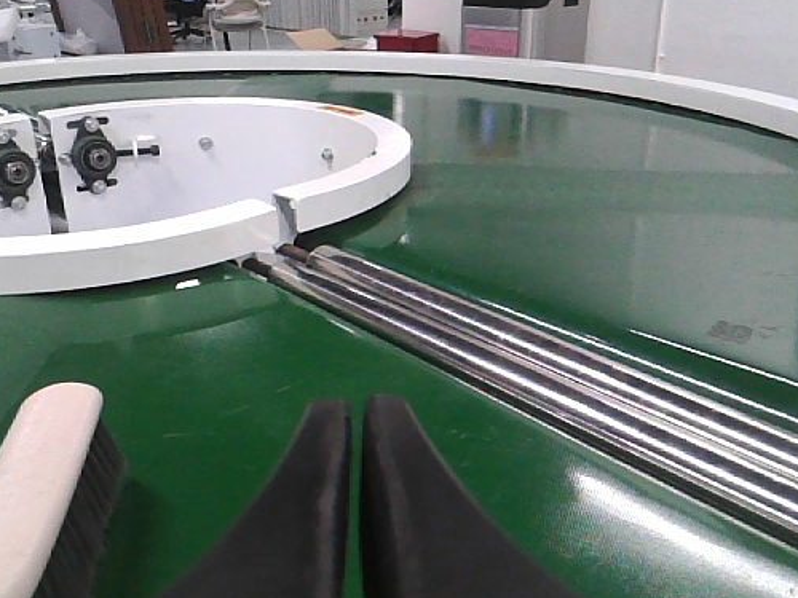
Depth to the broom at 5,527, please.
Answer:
About 0.278 m.
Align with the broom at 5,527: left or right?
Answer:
Left.
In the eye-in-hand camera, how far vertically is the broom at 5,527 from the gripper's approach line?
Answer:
Down: 0.116 m.
